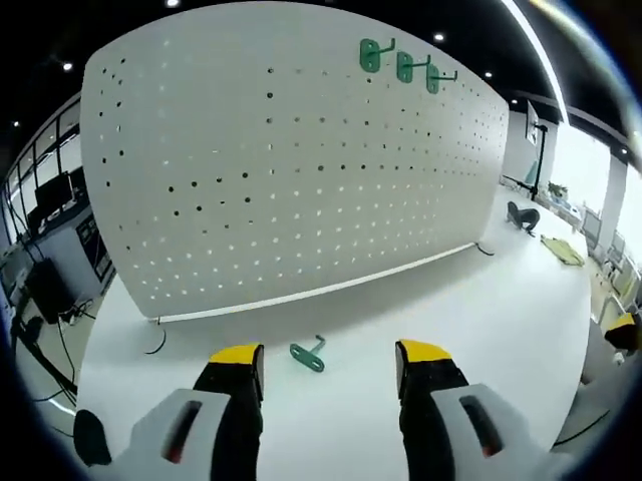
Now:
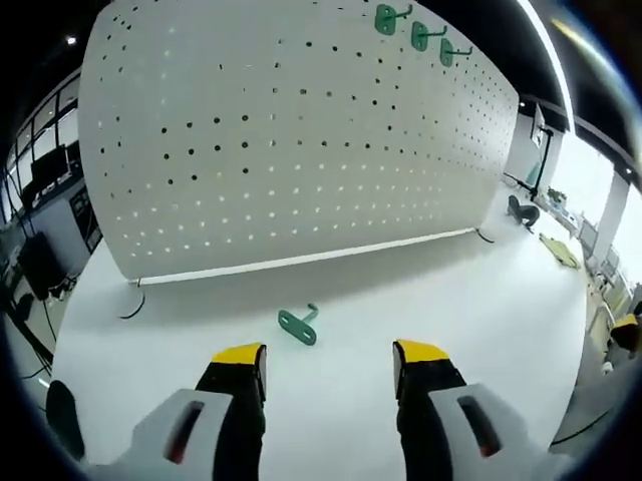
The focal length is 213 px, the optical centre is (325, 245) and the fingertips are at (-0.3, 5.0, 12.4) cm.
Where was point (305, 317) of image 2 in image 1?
[314, 348]
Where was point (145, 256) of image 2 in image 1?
[164, 298]
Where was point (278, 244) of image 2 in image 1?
[285, 282]
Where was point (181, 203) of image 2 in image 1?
[194, 253]
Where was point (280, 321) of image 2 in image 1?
[292, 353]
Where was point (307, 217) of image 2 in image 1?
[310, 258]
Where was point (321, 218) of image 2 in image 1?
[323, 258]
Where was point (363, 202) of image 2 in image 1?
[361, 239]
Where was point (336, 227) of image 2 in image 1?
[337, 264]
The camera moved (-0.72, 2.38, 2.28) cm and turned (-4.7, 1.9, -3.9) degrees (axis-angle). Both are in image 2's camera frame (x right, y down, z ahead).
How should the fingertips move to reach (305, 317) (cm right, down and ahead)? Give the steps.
Same point in image 1: (314, 348)
Lens distortion: small
Without the rotation = (314, 348) rotated by (4.7, -1.9, 3.9) degrees = (301, 326)
Parallax in y = 326 - 317 = 9 px, too small to triangulate
Depth by eye ≈ 20.6 cm
Right of the camera ≈ -2.0 cm
Down from the camera ≈ 7.4 cm
Offset = (right, down, depth) - fingertips = (-2.0, 7.4, 20.6) - (-0.3, 5.0, 12.4) = (-1.7, 2.4, 8.2) cm
Is that point where the fingertips would close? no
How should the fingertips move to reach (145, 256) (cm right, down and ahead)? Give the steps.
Same point in image 1: (164, 298)
Lens distortion: too large to triangulate
Depth by eye ≈ 18.4 cm
Right of the camera ≈ -21.3 cm
Down from the camera ≈ 1.3 cm
Offset = (right, down, depth) - fingertips = (-21.3, 1.3, 18.4) - (-0.3, 5.0, 12.4) = (-21.0, -3.7, 6.0) cm
Is that point where the fingertips would close? no
